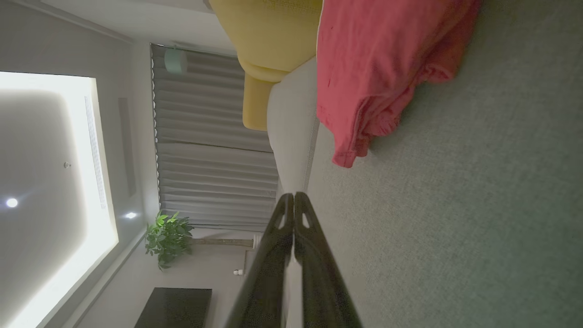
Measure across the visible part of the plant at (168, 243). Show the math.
Real size ≈ 75.8 cm
Opposite edges: (167, 267), (170, 217)
Apparent size = √((170 - 167)² + (267 - 217)²) = 50 px
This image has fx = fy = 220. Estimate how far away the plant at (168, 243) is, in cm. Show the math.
Distance = focal length · real size / apparent size = 220 · 75.8 / 50 = 333.5 cm
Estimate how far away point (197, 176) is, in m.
3.904
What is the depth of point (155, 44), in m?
3.156
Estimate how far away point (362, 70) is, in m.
0.158
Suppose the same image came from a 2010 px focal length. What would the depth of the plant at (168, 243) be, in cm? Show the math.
Distance = focal length · real size / apparent size = 2010 · 75.8 / 50 = 3047.2 cm
